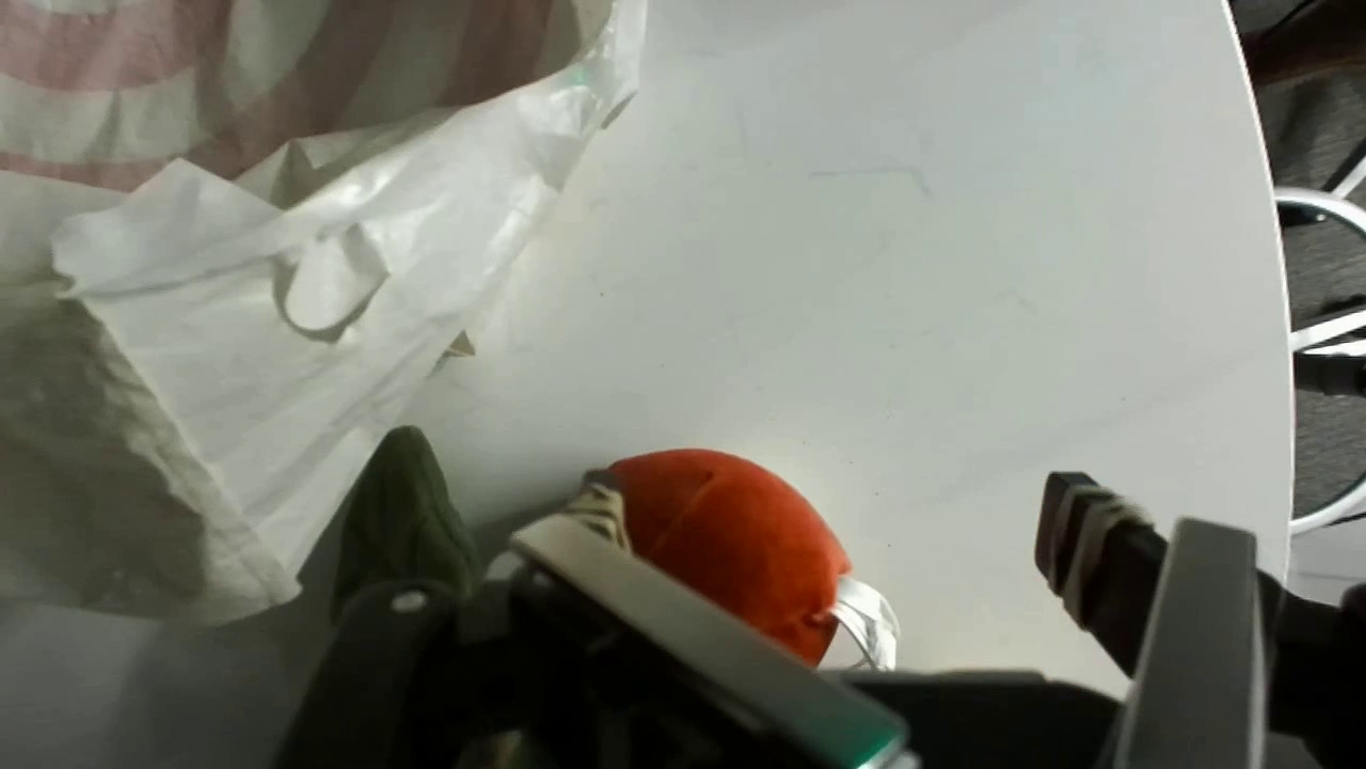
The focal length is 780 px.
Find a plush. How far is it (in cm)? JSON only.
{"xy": [735, 545], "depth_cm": 19.7}
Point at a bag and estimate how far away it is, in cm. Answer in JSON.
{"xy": [321, 236], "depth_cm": 15.1}
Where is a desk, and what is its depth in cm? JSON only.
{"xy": [875, 319], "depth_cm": 25.5}
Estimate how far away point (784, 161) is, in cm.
25.2
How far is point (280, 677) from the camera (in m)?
0.257
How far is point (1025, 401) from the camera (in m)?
0.258
